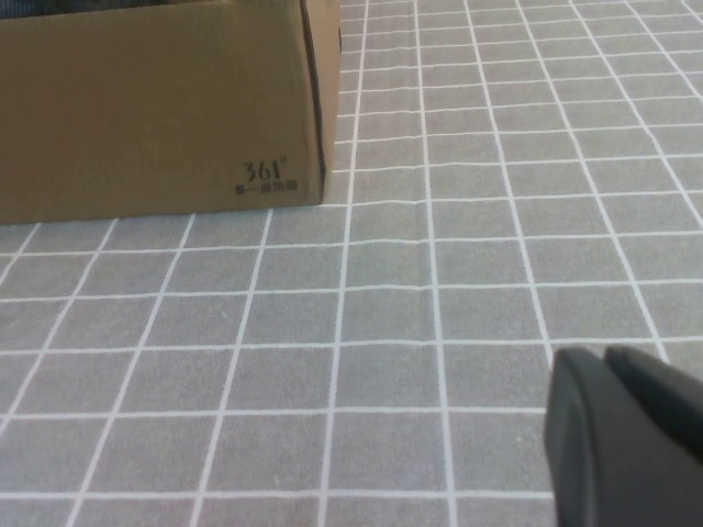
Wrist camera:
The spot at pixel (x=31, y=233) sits 40.7 cm from the camera.
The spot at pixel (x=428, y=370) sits 29.8 cm from the camera.
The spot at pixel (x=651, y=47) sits 54.4 cm from the camera.
